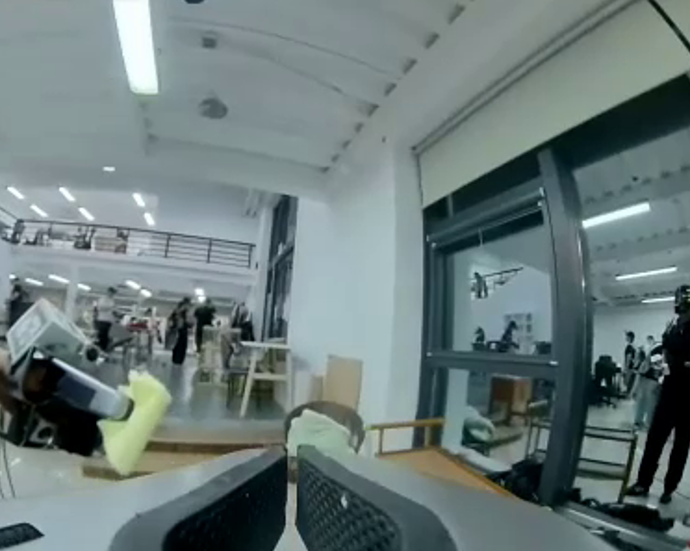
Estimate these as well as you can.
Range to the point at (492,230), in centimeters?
Roughly 157.2 centimeters

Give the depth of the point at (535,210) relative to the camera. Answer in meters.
Roughly 1.312 meters

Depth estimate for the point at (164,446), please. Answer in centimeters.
Roughly 167.4 centimeters

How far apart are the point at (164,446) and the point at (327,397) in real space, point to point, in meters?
Roughly 1.462 meters

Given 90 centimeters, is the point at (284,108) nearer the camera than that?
No

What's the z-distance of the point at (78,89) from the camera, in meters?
Roughly 1.401 meters

